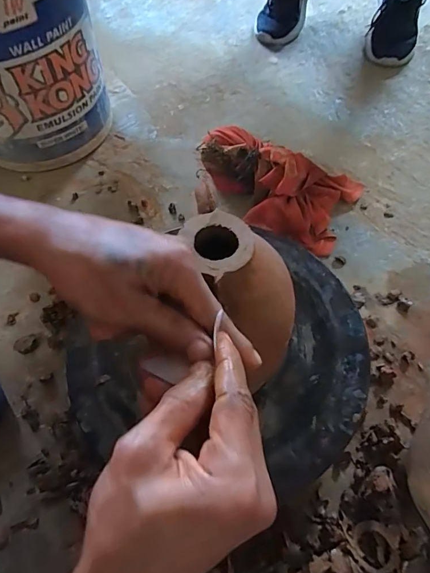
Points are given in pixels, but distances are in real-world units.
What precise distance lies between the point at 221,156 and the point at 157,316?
1.529ft

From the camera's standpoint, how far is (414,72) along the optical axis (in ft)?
2.762

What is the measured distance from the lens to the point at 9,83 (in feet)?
1.882

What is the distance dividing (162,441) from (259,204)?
476mm

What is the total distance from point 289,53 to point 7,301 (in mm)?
778

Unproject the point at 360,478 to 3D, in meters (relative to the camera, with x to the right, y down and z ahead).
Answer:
(0.169, 0.222, 0.470)

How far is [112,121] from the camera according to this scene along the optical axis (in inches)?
30.60

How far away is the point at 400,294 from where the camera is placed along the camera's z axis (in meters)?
0.585

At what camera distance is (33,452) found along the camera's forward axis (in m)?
0.485

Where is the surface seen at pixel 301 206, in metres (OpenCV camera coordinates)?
(0.138, -0.129, 0.635)

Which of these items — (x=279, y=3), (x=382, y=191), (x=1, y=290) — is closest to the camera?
(x=1, y=290)

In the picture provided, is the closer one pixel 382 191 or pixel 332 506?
pixel 332 506

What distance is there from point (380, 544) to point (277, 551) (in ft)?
0.350

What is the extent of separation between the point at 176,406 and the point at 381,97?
0.832 meters

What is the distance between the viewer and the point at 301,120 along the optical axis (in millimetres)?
793

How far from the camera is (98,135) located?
73.4cm

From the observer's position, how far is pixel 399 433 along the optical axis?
0.493 metres

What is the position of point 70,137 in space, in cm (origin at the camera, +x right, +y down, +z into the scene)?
(-25.3, -26.2, 69.1)

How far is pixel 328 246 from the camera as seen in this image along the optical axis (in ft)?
2.060

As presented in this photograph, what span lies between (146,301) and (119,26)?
3.242ft

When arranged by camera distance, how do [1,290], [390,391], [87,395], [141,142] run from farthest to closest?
[141,142] → [1,290] → [390,391] → [87,395]

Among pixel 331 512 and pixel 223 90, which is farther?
pixel 223 90

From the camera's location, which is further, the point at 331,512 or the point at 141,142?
the point at 141,142
